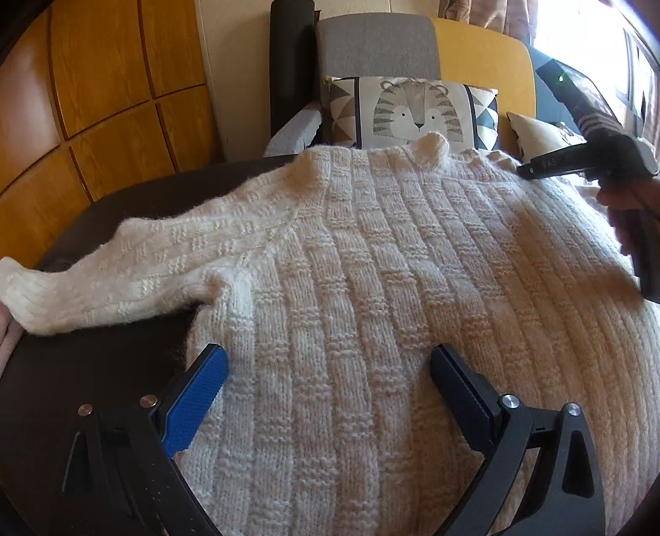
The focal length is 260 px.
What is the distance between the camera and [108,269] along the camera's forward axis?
16.9 cm

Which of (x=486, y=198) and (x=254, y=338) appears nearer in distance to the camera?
(x=254, y=338)

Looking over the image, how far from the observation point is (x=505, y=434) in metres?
0.048

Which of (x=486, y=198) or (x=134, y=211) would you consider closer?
(x=486, y=198)

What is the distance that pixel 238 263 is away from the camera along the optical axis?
0.158 m

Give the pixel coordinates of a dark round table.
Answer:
(77, 364)

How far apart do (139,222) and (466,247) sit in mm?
269

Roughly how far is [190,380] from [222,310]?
0.173 ft

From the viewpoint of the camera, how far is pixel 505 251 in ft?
0.500

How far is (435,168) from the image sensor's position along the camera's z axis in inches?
9.03

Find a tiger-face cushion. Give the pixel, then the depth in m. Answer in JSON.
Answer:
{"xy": [414, 112], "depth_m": 0.580}

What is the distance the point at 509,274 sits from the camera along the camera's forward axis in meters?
0.139

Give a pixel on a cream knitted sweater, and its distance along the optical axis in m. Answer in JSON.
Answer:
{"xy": [371, 287], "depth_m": 0.143}

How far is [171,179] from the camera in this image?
0.335 m

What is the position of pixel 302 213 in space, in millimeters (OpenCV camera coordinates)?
(-21, -41, 194)

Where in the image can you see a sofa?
(478, 48)

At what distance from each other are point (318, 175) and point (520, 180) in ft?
0.732

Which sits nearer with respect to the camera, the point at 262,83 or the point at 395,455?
the point at 395,455

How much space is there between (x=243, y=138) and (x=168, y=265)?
1.113 meters

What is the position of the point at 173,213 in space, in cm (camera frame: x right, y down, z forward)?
(-17.1, -6.1, 24.4)

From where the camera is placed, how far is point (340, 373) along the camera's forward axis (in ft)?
0.361
